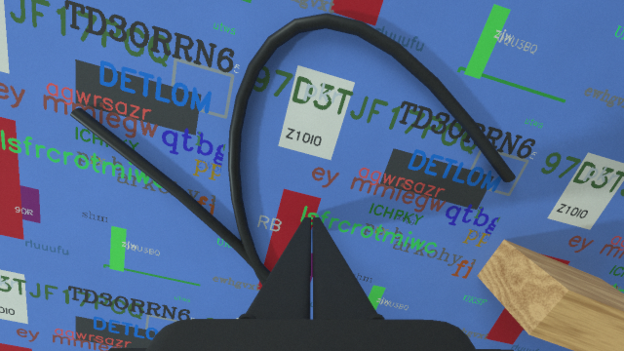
Needed: the hand-frame displacement taking the fingertips to pixel <513, 338>.
Right: 14.8 centimetres, down: 9.6 centimetres, forward: 0.8 centimetres
How far are the gripper fingertips from the block?
12.7 centimetres
Robot, is pixel <609, 183> under 40 centimetres from your finger tips? (yes/no)
Yes
how far do I still have to push forward to be even with pixel <409, 298>
0.6 centimetres
Pixel <409, 298> — how much sideways and how much up or down to line up?
Right: 6.8 centimetres, down: 5.8 centimetres
